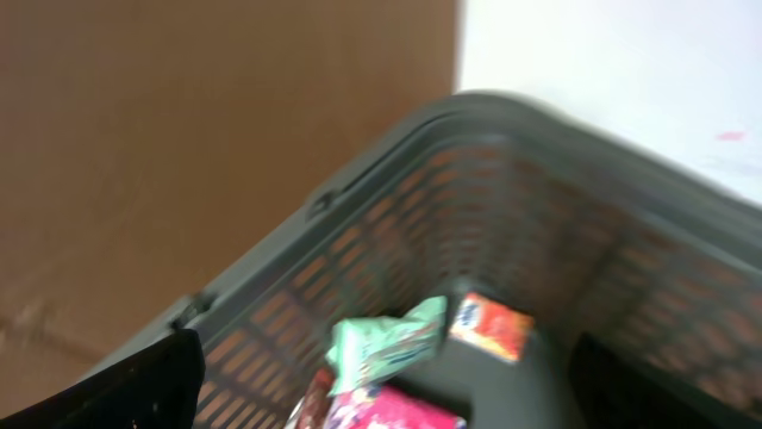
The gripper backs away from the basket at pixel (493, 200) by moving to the left.
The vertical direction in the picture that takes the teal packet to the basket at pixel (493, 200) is up.
